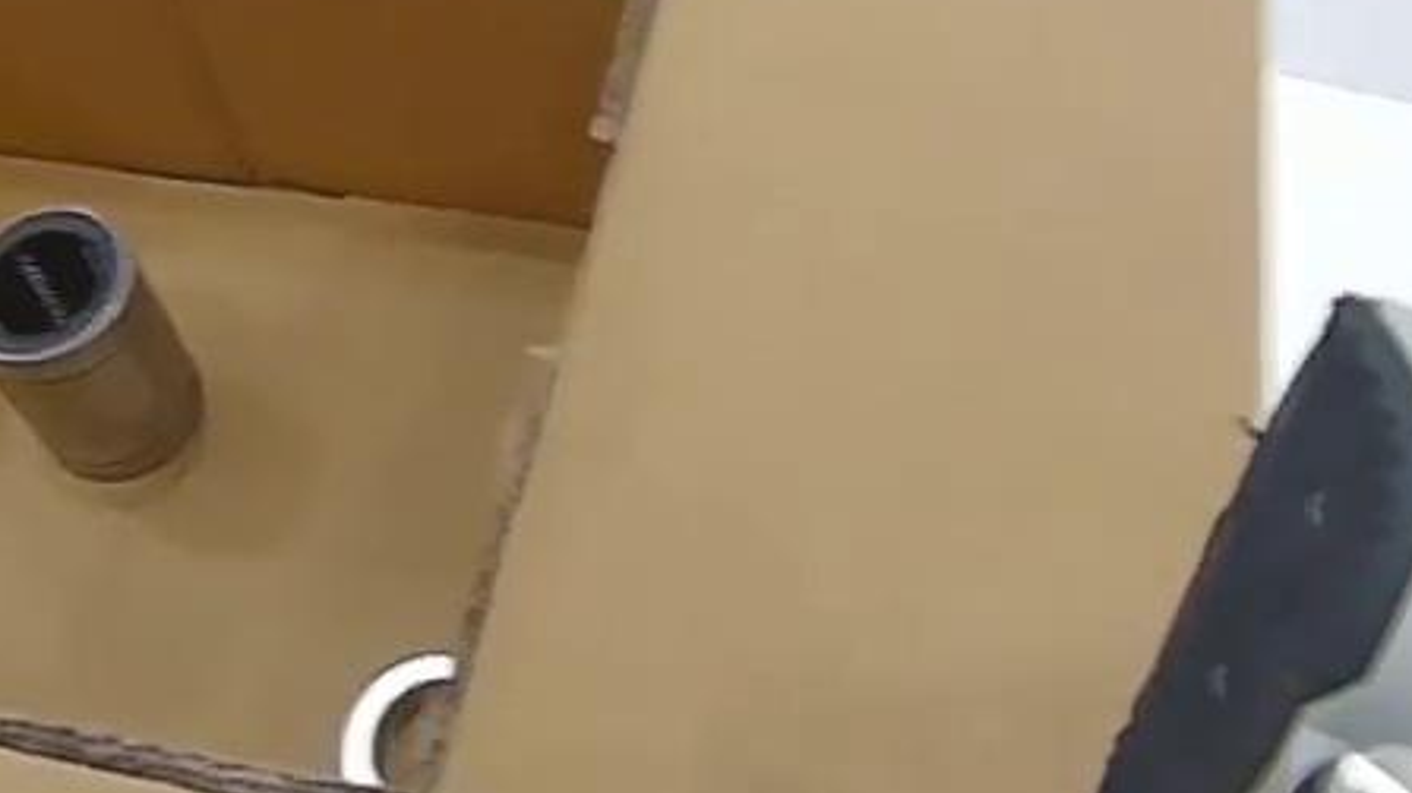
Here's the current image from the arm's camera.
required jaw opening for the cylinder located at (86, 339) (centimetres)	4.7
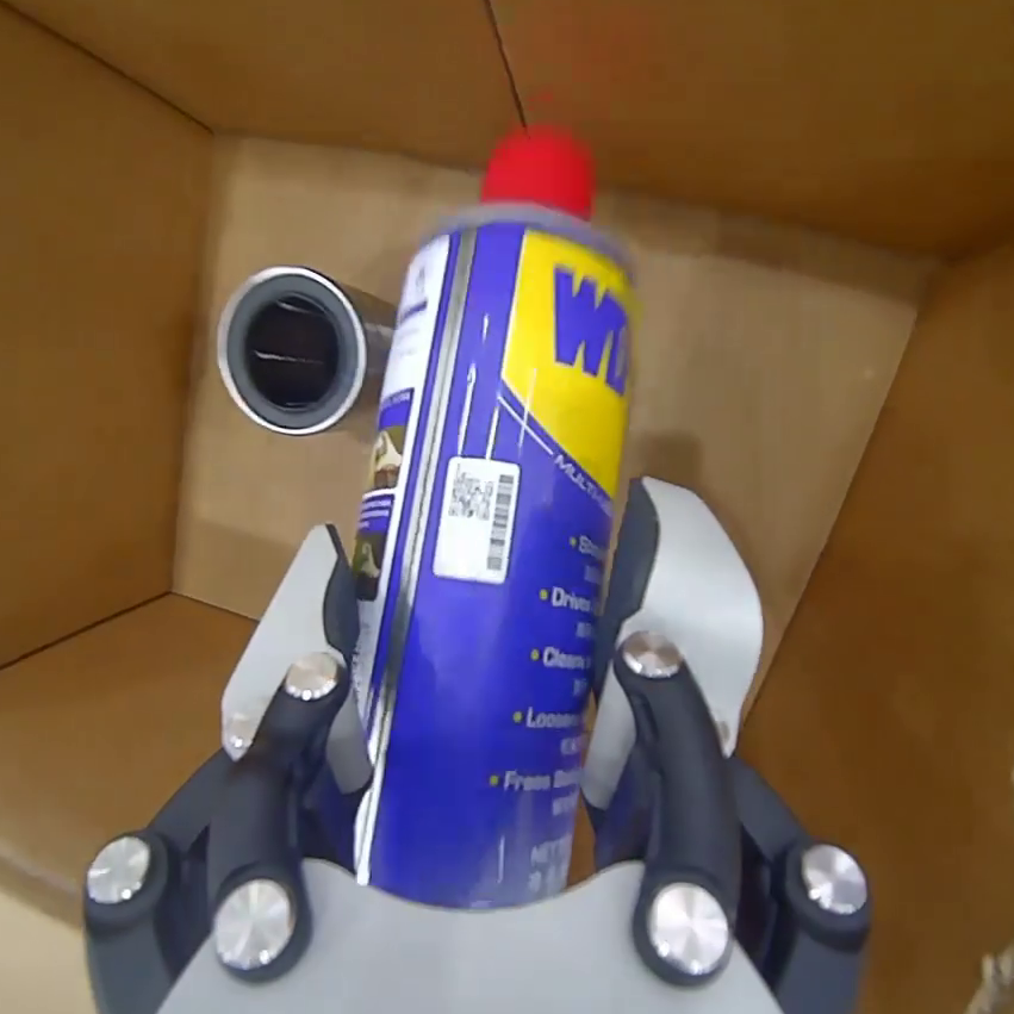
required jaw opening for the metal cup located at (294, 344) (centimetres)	4.8
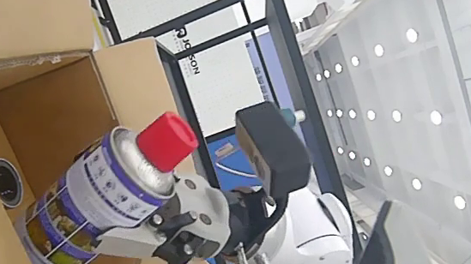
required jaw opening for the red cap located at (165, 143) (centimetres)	3.6
